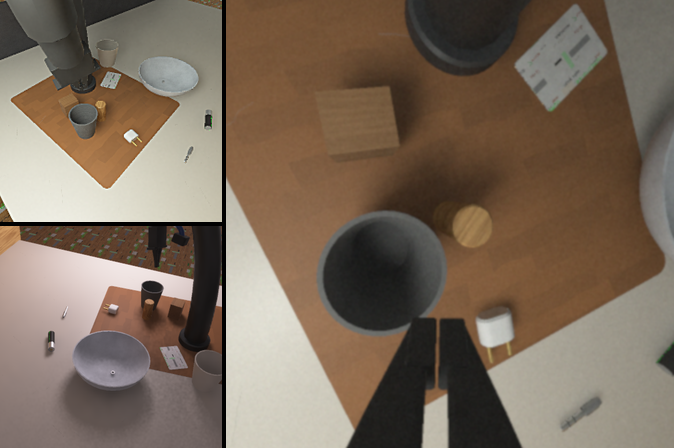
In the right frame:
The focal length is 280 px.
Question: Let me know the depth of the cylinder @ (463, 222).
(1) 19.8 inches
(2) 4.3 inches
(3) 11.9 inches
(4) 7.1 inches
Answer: (4)

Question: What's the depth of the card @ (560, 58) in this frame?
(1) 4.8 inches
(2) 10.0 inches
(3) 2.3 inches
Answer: (2)

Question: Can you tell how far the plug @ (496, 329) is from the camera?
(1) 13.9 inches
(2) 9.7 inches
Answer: (2)

